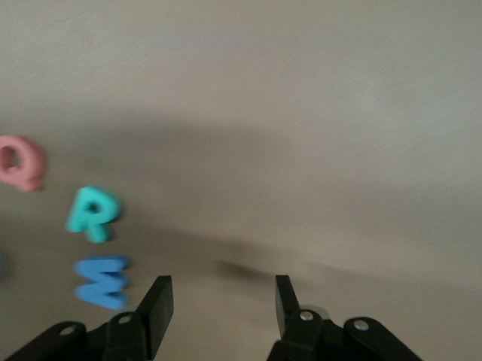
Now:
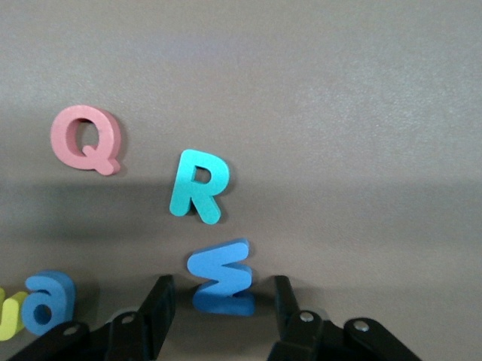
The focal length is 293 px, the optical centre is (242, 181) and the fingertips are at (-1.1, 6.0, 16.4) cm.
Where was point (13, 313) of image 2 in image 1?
out of view
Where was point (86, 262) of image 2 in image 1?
[3, 256]
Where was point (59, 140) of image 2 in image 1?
out of view
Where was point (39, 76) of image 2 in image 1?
out of view
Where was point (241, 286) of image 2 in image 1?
[114, 289]
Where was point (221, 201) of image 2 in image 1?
[111, 226]
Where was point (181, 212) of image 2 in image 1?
[76, 230]
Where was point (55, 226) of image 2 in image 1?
out of view
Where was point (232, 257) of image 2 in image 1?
[108, 268]
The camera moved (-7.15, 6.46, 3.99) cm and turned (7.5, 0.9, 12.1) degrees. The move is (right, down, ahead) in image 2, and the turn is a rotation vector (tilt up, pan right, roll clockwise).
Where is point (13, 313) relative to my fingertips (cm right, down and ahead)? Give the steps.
In image 1: out of view, so can't triangulate
Estimated depth ~ 15.6 cm
Right of the camera = (x - centre x) * depth / focal length = (13 - 242) * 15.6 / 293 = -12.2 cm
Down from the camera = (y - centre y) * depth / focal length = (313 - 181) * 15.6 / 293 = 7.0 cm
From the fingertips = (right, down, depth) - fingertips = (-12.2, 7.0, 15.6) - (-1.1, 6.0, 16.4) = (-11.1, 1.0, -0.8) cm
Between the fingers? no
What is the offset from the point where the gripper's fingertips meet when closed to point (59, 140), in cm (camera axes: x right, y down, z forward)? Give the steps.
In image 1: out of view, so can't triangulate
Estimated depth ~ 14.4 cm
Right of the camera ~ -9.2 cm
Down from the camera ~ -2.1 cm
From the fingertips = (right, down, depth) - fingertips = (-9.2, -2.1, 14.4) - (-1.1, 6.0, 16.4) = (-8.1, -8.1, -2.0) cm
Between the fingers? no
